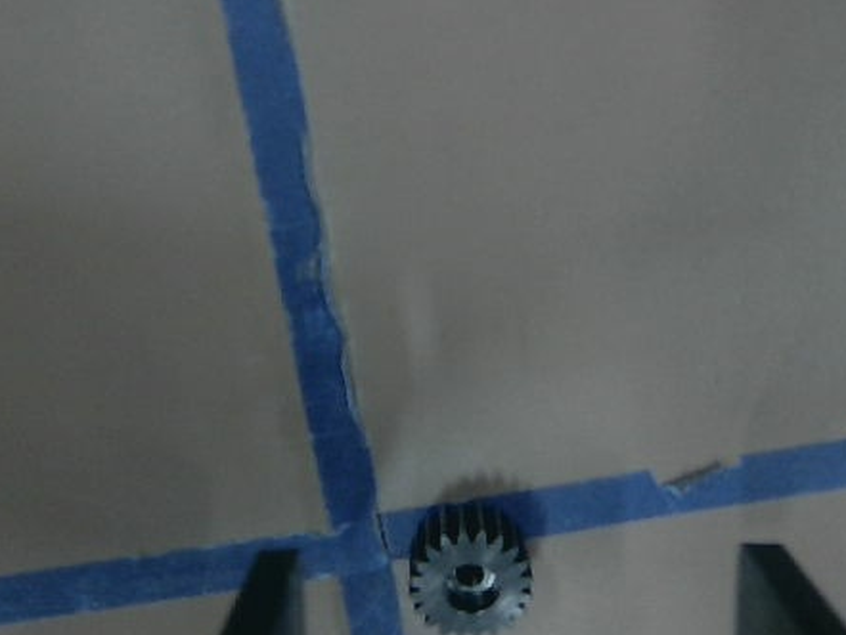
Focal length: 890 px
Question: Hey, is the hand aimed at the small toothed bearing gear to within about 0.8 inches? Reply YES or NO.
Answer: YES

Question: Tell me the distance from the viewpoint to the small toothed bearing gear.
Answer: 6.3 inches.

